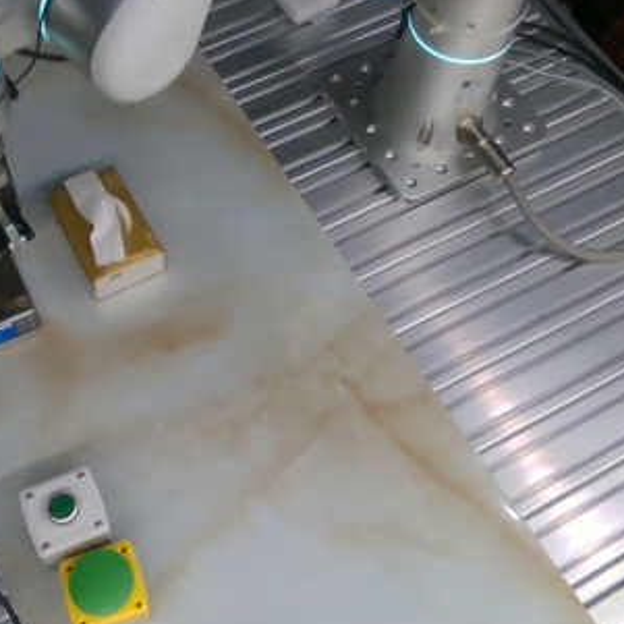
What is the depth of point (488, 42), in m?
1.06
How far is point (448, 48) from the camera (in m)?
1.07
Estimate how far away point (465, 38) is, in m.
1.05
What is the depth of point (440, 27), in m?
1.05
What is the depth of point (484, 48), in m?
1.06
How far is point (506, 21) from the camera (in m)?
1.04
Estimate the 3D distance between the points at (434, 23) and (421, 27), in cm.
2.3
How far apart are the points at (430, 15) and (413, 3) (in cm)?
3.7
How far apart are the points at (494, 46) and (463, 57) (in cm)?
3.5
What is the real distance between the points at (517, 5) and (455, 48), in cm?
8.0
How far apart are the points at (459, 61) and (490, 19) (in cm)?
6.8
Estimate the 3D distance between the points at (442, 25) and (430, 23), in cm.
1.7
